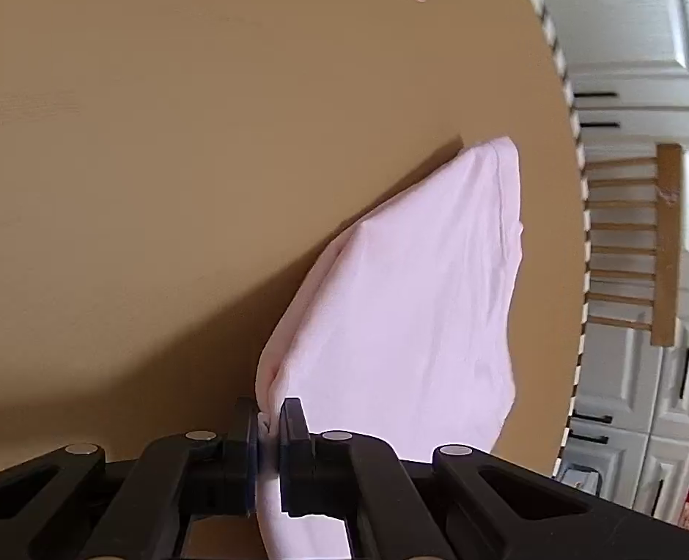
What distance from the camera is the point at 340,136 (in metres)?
0.25

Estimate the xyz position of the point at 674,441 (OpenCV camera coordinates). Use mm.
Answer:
(922, 435, 1264)

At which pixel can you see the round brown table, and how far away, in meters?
(43,137), 0.142 meters

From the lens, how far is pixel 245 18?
199 millimetres

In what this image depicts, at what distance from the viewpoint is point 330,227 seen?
0.829 ft

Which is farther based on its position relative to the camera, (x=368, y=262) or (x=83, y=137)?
(x=368, y=262)

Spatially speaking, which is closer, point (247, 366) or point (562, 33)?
point (247, 366)

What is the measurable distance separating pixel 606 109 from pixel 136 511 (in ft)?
4.30

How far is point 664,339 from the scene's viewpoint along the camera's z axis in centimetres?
110.2

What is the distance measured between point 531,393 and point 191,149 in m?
0.48

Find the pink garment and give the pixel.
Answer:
[410,298]

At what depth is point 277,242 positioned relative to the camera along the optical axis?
226 millimetres

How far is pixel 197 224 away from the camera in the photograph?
19.3 centimetres

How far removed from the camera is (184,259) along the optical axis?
0.622 feet

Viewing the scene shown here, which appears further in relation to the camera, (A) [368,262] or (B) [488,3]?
(B) [488,3]

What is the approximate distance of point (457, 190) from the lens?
0.28m

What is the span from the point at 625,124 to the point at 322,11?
1.13 m

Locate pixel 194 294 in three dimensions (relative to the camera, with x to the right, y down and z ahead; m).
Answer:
(-0.054, 0.005, 0.195)

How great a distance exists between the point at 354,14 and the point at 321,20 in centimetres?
2.9
